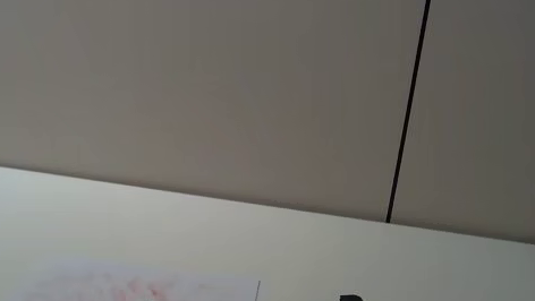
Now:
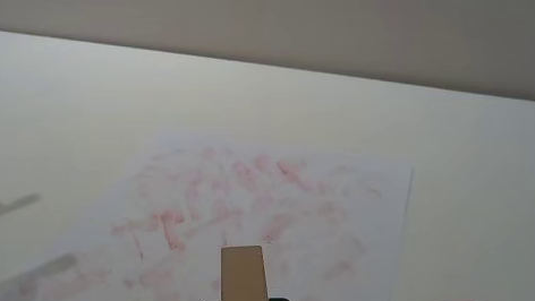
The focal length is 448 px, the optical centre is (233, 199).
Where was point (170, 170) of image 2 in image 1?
[54, 297]
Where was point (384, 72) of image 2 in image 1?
[242, 196]
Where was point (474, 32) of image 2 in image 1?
[303, 167]
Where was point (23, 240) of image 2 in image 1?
out of view
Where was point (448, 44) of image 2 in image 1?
[286, 176]
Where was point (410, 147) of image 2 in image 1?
[258, 264]
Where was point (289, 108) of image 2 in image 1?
[162, 231]
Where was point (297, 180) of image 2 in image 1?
[165, 300]
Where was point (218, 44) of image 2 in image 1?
[101, 170]
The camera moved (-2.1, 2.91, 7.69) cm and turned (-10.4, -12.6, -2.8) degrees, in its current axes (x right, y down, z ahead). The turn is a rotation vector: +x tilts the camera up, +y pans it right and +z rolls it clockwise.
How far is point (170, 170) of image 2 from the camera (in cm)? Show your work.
Match in image 1: (54, 297)
Lens distortion: small
With the camera's turn undone = (54, 297) rotated by (10.4, 12.6, 2.8) degrees = (161, 205)
Disparity in y = 205 - 170 = 35 px
Pixels from centre = 205 - 199 = 6 px
Depth = (focal length × move down - pixels from centre × move ahead) / disparity = (448 × 2.91 - 6 × 7.69) / 35 = (1303.68 - 46.14) / 35 = 1257.54 / 35 = 35.9 cm
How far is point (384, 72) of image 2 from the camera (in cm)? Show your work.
Match in image 1: (242, 196)
Lens distortion: small
With the camera's turn undone = (242, 196) rotated by (10.4, 12.6, 2.8) degrees = (346, 115)
Disparity in y = 115 - 72 = 43 px
Pixels from centre = 115 - 199 = -84 px
Depth = (focal length × move down - pixels from centre × move ahead) / disparity = (448 × 2.91 - (-84) × 7.69) / 43 = (1303.68 - (-645.96)) / 43 = 1949.64 / 43 = 45.3 cm
